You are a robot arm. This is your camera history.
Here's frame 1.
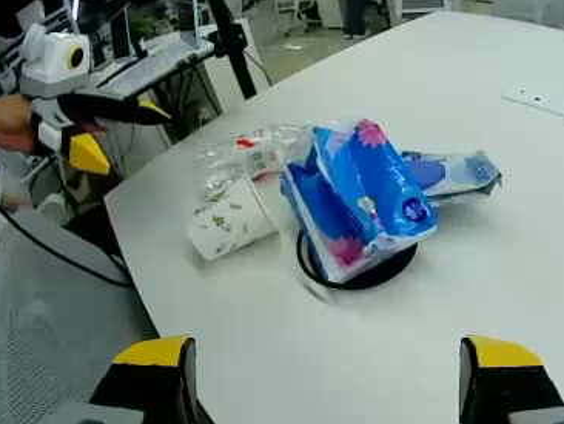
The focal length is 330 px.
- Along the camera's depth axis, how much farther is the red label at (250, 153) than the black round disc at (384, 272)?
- 0.137 m.
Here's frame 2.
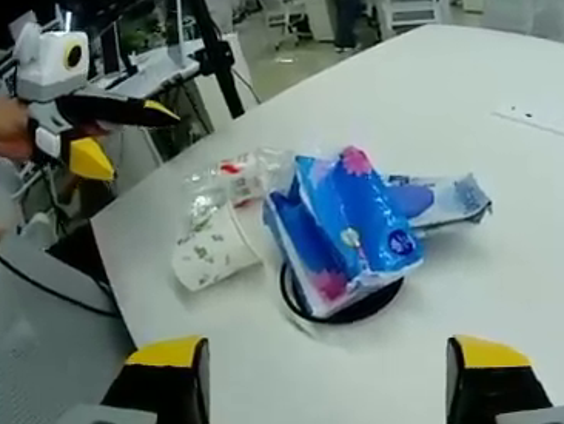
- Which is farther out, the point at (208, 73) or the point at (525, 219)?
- The point at (208, 73).
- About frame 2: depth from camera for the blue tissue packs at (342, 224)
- 0.270 m.
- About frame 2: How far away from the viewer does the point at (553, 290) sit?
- 0.201 m.
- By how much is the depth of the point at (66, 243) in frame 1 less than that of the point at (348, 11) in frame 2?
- 2.914 m.
